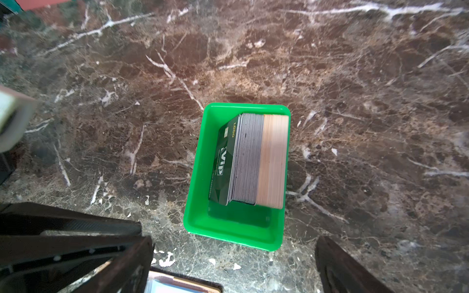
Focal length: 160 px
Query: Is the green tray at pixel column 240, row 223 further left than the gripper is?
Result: No
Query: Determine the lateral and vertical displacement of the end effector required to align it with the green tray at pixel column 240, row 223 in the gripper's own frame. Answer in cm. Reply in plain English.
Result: To line the gripper up with the green tray at pixel column 240, row 223 in its own frame, it should move 1.1 centimetres right and 6.6 centimetres down.
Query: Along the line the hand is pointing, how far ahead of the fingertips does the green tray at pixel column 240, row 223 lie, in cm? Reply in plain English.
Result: The axial distance from the jaws to the green tray at pixel column 240, row 223 is 7.3 centimetres.
